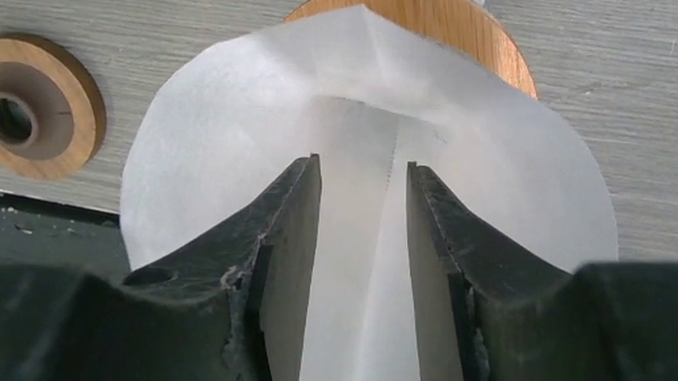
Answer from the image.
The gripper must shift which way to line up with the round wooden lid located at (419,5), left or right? From the hand's current position, the round wooden lid located at (419,5) is to the right.
